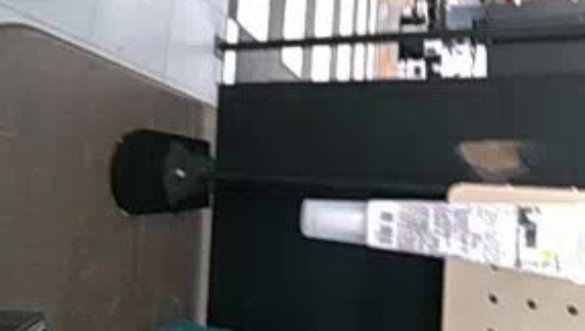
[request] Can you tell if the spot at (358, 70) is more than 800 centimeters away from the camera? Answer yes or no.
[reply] No
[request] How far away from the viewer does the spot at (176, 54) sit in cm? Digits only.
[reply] 180.1
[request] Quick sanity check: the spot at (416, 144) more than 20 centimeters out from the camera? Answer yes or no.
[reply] Yes
